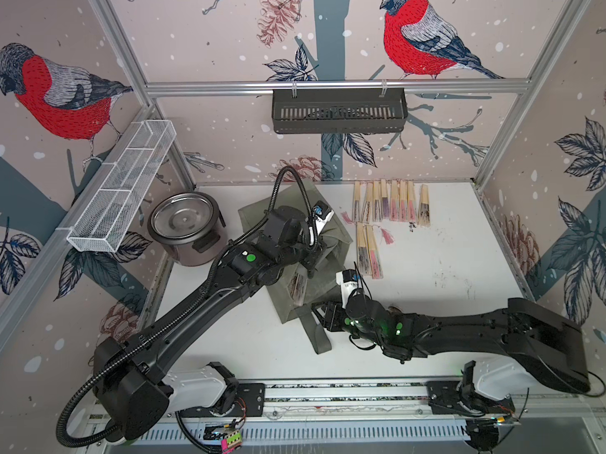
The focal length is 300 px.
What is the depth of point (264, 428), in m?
0.718
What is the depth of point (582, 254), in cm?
76.5
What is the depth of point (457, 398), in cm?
74.4
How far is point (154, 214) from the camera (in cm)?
91.2
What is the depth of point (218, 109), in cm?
103.6
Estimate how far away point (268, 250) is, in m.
0.561
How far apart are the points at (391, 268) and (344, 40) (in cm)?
71.3
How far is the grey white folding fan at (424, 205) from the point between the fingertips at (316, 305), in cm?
59.8
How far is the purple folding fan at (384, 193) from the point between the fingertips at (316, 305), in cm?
56.5
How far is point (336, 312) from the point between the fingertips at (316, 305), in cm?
11.0
